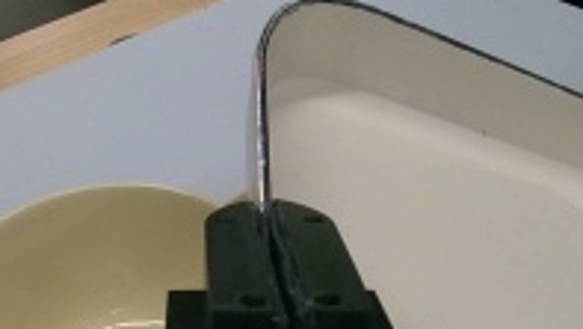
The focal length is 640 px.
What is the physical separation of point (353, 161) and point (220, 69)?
0.239m

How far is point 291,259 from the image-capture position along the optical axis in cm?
9.3

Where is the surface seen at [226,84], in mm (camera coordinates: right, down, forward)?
(-42, -50, 406)

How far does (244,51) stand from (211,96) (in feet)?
0.180

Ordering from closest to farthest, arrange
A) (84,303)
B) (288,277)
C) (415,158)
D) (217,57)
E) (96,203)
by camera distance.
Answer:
(288,277) < (415,158) < (96,203) < (84,303) < (217,57)

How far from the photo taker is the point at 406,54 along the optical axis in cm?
20.9

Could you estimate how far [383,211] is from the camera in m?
0.190

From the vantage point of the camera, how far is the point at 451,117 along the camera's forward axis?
223 mm

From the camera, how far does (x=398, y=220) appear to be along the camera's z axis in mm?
190

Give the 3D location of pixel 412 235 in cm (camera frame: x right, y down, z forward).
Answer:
(3.4, 2.0, 18.9)

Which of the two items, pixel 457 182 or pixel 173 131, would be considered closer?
pixel 457 182

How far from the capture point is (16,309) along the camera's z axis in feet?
0.746

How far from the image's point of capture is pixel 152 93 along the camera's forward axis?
395mm

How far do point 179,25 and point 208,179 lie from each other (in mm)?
165

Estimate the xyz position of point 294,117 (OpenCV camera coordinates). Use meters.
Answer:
(0.000, -0.014, 0.198)

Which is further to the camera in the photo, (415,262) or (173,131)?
(173,131)

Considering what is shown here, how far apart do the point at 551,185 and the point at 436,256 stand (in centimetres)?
6.3

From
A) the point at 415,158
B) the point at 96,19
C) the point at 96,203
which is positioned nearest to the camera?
the point at 415,158

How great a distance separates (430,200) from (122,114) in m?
0.231

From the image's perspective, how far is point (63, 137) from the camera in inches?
14.15

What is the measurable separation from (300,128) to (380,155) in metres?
0.027

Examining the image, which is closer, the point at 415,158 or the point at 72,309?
the point at 415,158

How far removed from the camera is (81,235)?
236 mm
